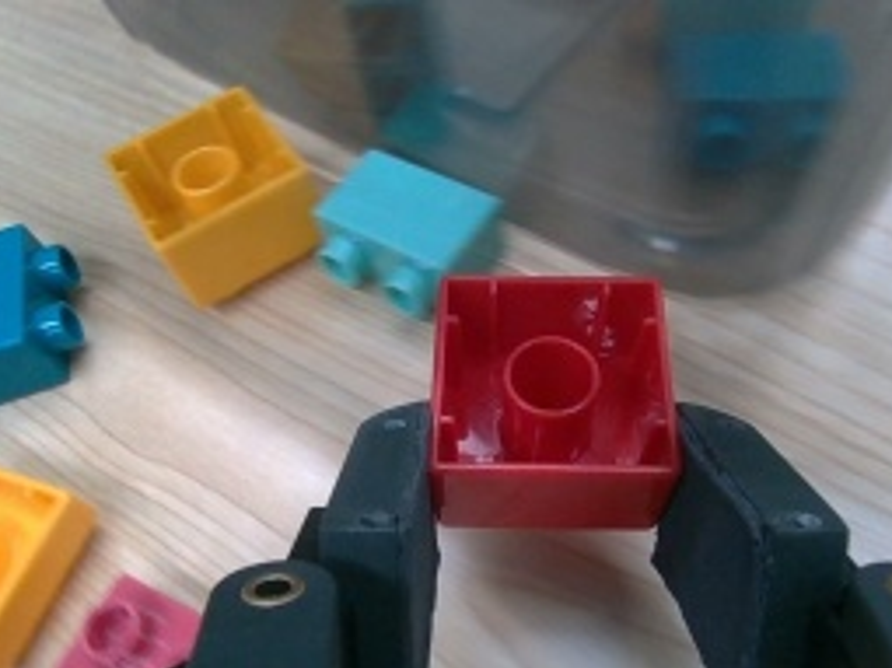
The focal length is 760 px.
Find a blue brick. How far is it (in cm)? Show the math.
Location: (1, 337)
Edges: (3, 232), (3, 400)
Size in the image = 400 - 232 = 168 px
Physical size: about 3.4 cm
Depth = focal length * physical size / size in the image = 760 * 3.4 / 168 = 15.4 cm
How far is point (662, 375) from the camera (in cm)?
8.8
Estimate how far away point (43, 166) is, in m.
0.185
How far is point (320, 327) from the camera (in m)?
0.152
